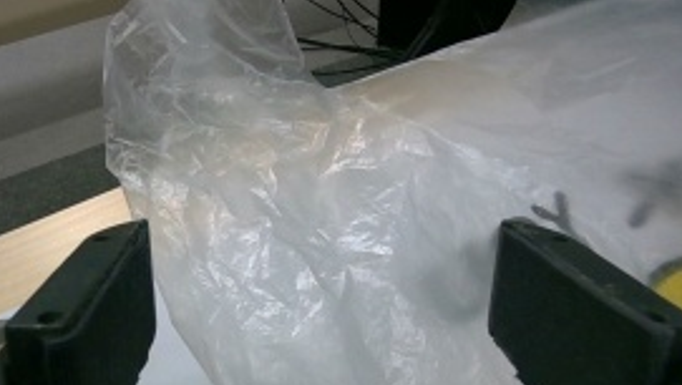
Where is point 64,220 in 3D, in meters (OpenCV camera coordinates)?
(-0.216, 0.021, 0.404)

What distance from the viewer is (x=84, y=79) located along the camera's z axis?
1818 mm

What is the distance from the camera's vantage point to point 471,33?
1479 mm

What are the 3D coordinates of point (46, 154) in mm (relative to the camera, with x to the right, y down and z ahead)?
(-859, -112, 1510)

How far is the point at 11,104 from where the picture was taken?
5.580ft

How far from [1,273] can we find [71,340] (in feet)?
1.216

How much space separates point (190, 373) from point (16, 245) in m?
0.201

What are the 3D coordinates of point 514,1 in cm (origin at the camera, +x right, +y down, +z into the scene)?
(43.0, -47.9, 145.3)

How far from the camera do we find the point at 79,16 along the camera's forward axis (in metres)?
1.386

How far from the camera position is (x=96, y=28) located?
2097mm

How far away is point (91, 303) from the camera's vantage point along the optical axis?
7.2 centimetres

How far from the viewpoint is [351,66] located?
184.5cm

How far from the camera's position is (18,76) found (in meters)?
1.832

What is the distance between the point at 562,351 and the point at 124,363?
0.229 ft

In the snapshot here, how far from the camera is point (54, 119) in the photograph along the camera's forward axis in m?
1.640
